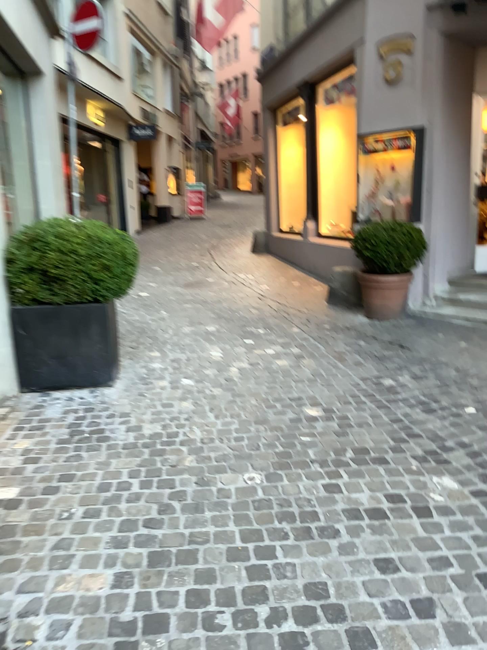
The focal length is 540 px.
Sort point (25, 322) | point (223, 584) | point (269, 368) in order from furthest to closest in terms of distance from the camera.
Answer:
point (269, 368) → point (25, 322) → point (223, 584)

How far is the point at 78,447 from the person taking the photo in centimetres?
286

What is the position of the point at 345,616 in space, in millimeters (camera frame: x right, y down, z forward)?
(321, 935, 1686)

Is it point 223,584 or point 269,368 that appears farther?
point 269,368

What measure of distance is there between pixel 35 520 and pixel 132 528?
41cm

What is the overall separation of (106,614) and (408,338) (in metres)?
3.56

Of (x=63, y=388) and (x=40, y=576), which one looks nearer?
(x=40, y=576)

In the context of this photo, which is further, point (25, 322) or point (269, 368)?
point (269, 368)

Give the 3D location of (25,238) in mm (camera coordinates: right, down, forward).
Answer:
(-1463, -533, 3633)

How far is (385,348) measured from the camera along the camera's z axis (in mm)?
4414

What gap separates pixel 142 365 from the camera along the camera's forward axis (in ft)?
13.3

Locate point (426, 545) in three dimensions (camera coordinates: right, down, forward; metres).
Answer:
(0.70, 0.87, 2.06)

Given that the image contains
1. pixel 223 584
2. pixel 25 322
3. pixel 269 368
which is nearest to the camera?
pixel 223 584

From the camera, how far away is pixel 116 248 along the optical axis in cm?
377

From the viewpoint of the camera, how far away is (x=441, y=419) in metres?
3.20

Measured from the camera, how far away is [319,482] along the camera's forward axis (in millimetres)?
2514

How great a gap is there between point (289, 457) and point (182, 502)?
2.17ft

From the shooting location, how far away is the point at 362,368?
3998 mm

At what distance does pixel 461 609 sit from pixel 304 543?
59cm

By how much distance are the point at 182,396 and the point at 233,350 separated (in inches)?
36.0

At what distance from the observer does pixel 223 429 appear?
3.10 meters

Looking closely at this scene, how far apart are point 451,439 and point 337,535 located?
111cm

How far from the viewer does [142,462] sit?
2.70m
